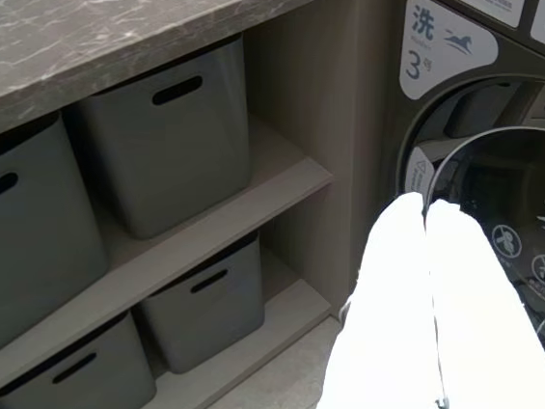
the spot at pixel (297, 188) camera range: 116 centimeters
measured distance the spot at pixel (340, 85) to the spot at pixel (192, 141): 25 centimeters
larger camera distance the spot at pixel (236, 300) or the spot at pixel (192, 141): the spot at pixel (236, 300)
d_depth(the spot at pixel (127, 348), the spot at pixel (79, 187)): 27 centimeters
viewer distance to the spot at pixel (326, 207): 126 centimeters
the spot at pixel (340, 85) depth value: 102 centimeters
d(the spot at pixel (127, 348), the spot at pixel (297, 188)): 42 centimeters
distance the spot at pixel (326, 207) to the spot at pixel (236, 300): 26 centimeters
